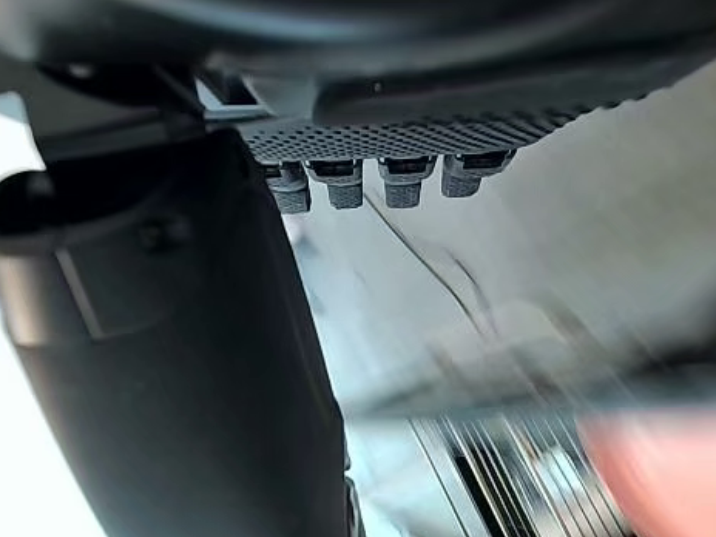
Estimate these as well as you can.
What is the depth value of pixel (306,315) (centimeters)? about 7.2 cm
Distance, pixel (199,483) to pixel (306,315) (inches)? about 1.1 in
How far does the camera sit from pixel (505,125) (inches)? about 3.1 in
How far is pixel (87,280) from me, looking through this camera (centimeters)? about 4.7 cm
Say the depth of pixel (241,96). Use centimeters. about 6.5 cm
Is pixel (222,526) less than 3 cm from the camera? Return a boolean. false
